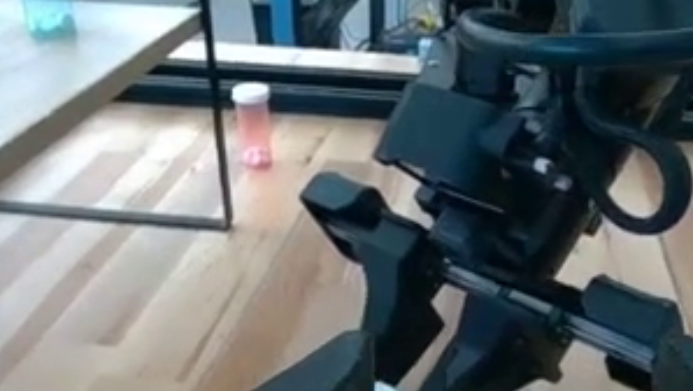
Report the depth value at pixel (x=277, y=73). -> 73.9 cm
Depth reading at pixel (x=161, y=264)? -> 49.7 cm
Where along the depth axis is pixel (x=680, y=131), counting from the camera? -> 63.4 cm
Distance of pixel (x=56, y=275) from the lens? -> 49.1 cm
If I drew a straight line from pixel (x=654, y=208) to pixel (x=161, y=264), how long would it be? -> 34.7 cm
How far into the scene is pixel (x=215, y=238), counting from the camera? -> 52.0 cm
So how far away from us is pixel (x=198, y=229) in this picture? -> 53.4 cm
